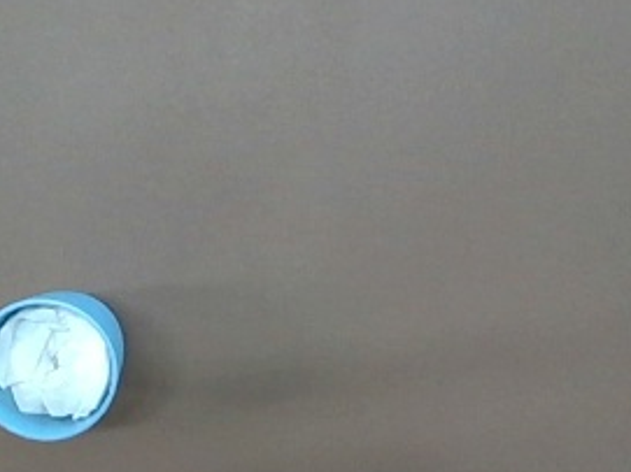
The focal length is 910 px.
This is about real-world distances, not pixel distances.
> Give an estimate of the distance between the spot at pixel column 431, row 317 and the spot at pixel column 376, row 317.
Around 3.7 centimetres
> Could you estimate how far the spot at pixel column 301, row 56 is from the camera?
Around 57.4 centimetres
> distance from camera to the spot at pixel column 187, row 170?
Around 57.2 centimetres
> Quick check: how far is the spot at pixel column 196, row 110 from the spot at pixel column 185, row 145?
Around 2.2 centimetres
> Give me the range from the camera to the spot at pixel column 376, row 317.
Around 59.0 centimetres
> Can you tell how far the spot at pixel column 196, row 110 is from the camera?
Around 57.0 centimetres
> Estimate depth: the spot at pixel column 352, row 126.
Around 58.0 centimetres
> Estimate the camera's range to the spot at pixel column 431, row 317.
Around 59.3 centimetres
